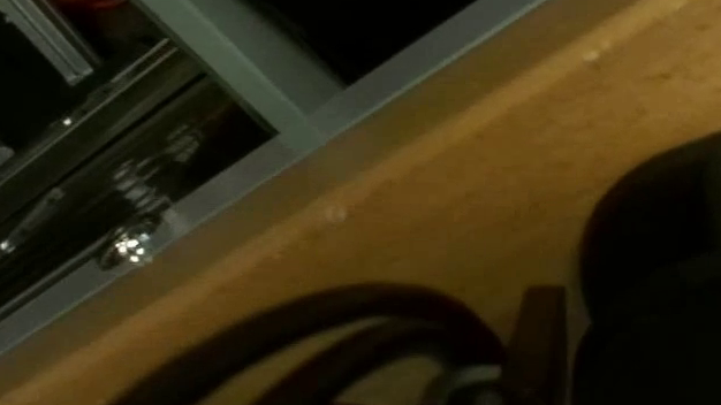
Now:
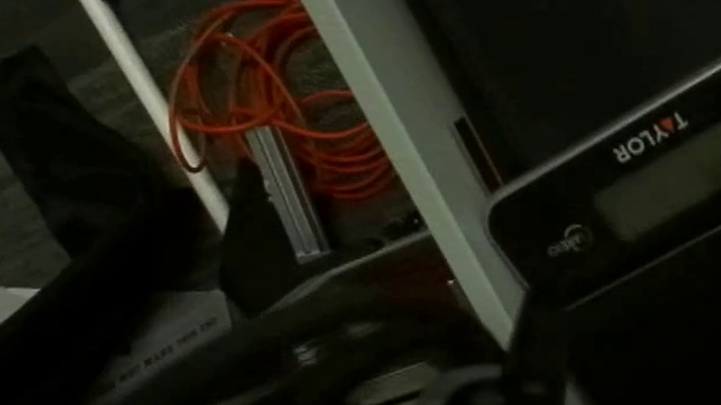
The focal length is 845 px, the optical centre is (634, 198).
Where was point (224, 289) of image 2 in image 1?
[6, 143]
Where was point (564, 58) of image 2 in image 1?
out of view
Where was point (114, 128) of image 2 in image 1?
out of view
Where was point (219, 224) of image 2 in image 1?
out of view
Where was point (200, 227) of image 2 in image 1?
out of view
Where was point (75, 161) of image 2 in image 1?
out of view
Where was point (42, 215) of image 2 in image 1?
out of view
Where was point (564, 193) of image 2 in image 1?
out of view
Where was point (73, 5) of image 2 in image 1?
out of view
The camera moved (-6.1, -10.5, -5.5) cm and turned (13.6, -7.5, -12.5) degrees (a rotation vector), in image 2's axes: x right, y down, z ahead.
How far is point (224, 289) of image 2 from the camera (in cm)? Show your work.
In image 1: (6, 143)
Lens distortion: small
Without the rotation = (6, 143) rotated by (-13.6, 7.5, 12.5) degrees = (168, 227)
Disparity in y = 227 - 289 = -62 px
Pixels from centre = 227 - 198 = 29 px
Depth = (focal length × move down - pixels from centre × move ahead) / disparity = (845 × (-10.5) - 29 × (-5.5)) / (-62) = (-8872.5 - (-159.5)) / (-62) = -8713 / (-62) = 140.5 cm
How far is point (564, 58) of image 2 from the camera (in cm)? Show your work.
In image 1: out of view, so can't triangulate
Depth ≈ 29.8 cm
